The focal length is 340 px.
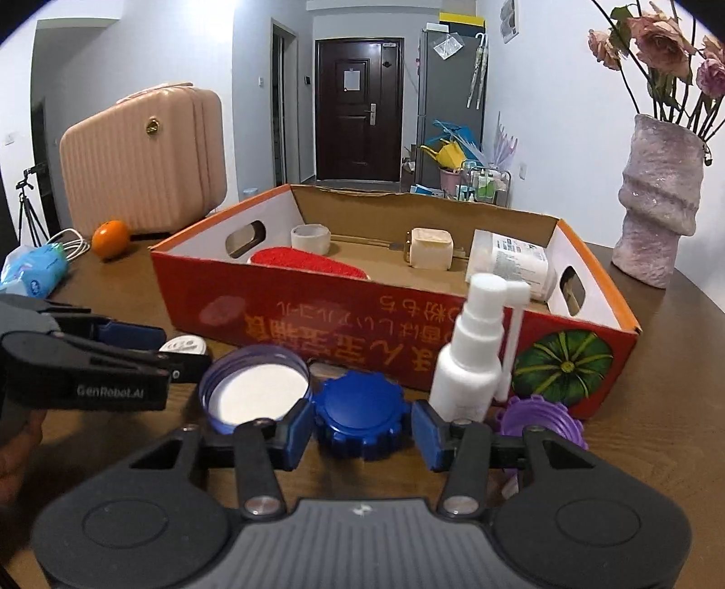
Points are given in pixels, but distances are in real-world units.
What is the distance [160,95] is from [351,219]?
0.34 metres

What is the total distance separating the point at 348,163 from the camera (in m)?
4.30

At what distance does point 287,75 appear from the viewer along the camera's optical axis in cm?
301.9

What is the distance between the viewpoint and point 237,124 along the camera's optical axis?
2245 millimetres

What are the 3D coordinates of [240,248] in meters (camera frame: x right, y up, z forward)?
(-0.121, 0.076, 0.308)

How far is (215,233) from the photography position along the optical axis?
0.901 ft

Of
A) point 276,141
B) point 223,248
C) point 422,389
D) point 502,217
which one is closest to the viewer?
point 422,389

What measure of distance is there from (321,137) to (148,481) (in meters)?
4.88

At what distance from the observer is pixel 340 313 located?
0.19 meters

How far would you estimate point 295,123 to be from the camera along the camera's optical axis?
3.45 metres

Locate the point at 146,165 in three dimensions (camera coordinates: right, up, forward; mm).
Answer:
(-320, 236, 377)

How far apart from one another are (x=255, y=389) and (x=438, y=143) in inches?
108.53

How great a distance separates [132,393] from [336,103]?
479.4cm

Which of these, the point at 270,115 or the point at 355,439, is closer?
the point at 355,439

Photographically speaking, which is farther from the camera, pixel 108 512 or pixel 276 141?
pixel 276 141

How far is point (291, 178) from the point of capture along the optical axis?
3.78 metres

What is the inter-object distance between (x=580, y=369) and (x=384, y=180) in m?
4.71

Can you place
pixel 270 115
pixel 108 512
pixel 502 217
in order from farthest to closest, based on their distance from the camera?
pixel 270 115 → pixel 502 217 → pixel 108 512

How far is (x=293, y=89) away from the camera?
3200mm

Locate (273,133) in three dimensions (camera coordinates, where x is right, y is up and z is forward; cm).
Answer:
(-96.9, 206.5, 308.9)

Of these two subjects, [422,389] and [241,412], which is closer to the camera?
[241,412]

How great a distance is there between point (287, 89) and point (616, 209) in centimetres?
376.6

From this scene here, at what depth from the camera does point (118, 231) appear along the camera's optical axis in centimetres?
38.3
